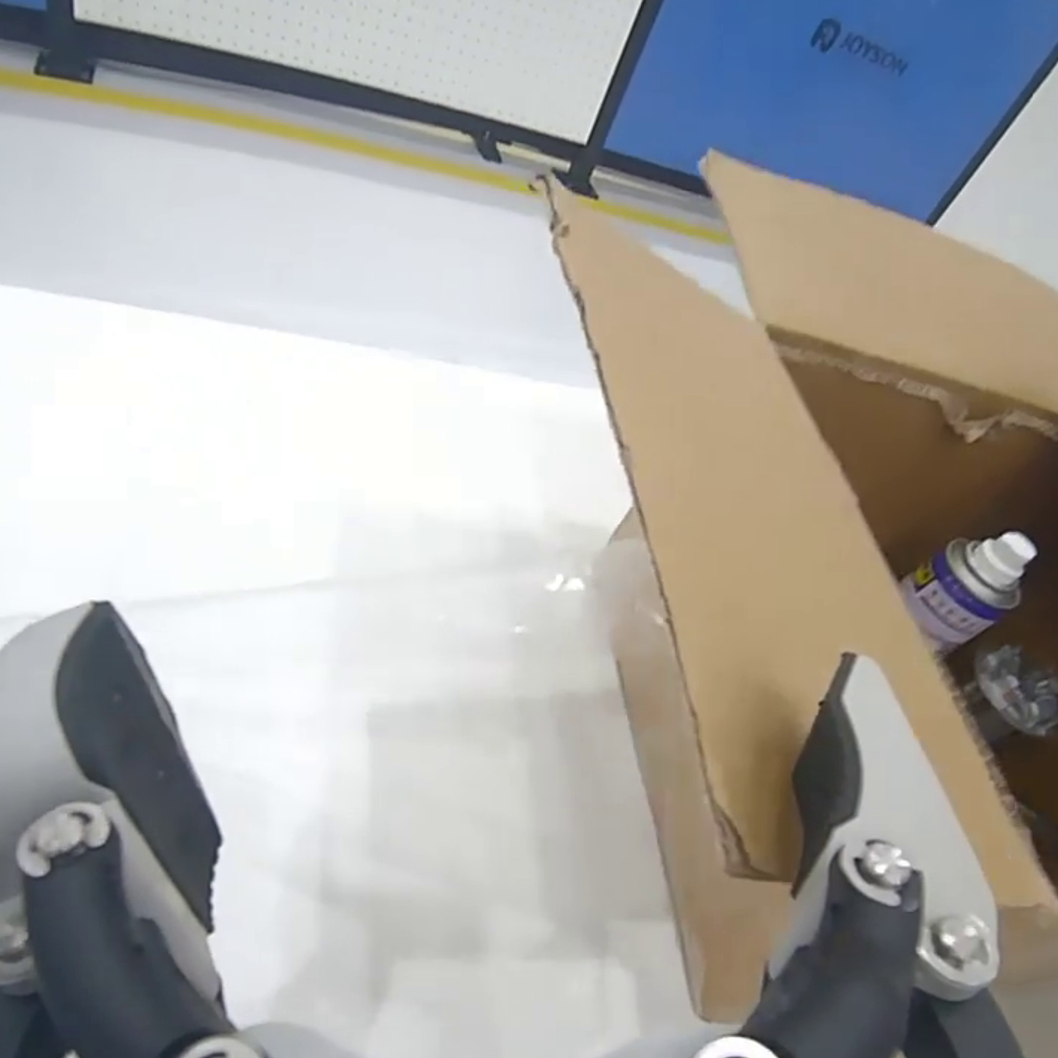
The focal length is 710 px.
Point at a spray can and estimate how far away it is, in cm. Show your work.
Position in the image: (960, 575)
Edges: (948, 545), (998, 621)
Apparent size = √((998 - 948)² + (621 - 545)²) = 91 px
Physical size ≈ 4.4 cm
Distance = focal length · physical size / apparent size = 710 · 4.4 / 91 = 34.3 cm
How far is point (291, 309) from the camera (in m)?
1.458
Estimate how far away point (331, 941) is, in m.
0.260
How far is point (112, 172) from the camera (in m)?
1.540
